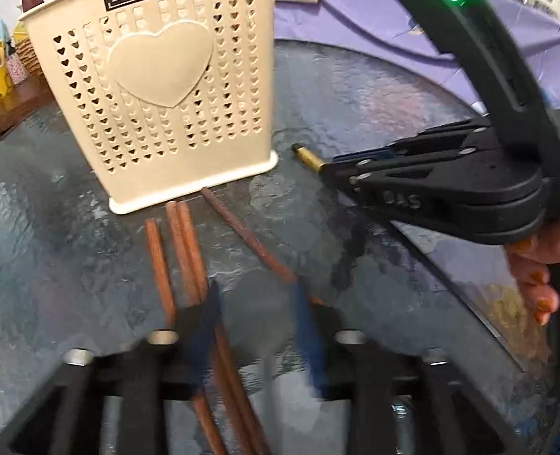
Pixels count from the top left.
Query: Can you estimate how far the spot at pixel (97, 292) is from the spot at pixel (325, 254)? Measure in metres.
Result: 0.146 m
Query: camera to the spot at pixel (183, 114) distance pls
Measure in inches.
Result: 6.1 in
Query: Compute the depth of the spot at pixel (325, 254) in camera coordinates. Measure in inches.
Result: 6.7 in
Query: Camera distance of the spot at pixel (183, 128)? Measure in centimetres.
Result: 16.2 cm
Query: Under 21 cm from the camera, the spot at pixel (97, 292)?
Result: yes
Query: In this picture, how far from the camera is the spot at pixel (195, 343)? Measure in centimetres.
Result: 8.1 cm
